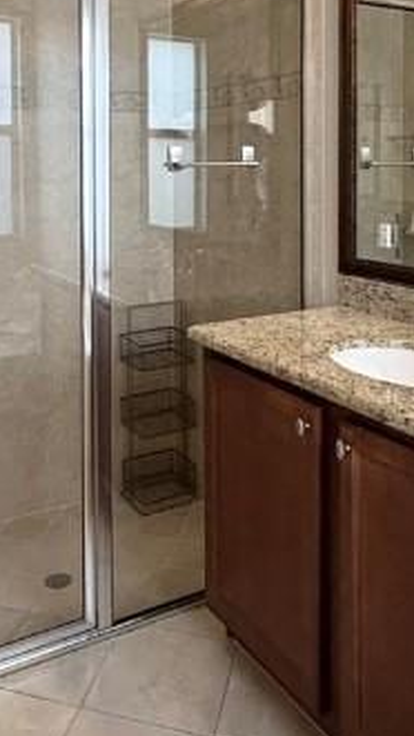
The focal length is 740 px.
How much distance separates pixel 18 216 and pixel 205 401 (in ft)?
2.91

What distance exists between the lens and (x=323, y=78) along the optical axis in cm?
209

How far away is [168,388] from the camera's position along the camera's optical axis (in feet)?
8.92

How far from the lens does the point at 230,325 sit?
1956 mm

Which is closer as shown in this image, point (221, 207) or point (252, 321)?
point (252, 321)

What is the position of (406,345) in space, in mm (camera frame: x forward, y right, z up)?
(1754, 468, 56)

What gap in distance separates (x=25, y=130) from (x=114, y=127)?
31 cm

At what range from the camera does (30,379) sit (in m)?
2.51

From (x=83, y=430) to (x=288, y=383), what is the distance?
0.89m

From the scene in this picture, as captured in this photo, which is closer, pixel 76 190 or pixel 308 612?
pixel 308 612

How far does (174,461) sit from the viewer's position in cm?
270

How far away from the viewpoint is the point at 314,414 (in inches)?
61.2

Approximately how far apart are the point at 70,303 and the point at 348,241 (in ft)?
2.76

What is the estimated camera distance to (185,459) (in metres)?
2.65

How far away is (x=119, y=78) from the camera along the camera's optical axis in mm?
2146

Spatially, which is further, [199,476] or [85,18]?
[199,476]

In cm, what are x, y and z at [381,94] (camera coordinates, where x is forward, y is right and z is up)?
(191, 48, 74)

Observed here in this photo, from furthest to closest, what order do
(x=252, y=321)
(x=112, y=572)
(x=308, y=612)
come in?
1. (x=112, y=572)
2. (x=252, y=321)
3. (x=308, y=612)

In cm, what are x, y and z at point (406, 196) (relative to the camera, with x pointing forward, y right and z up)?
(190, 53, 45)

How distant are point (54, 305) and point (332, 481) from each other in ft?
3.78

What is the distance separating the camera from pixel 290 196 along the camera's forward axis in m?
2.31

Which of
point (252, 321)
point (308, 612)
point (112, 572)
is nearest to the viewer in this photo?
point (308, 612)

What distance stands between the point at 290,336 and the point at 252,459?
29 centimetres
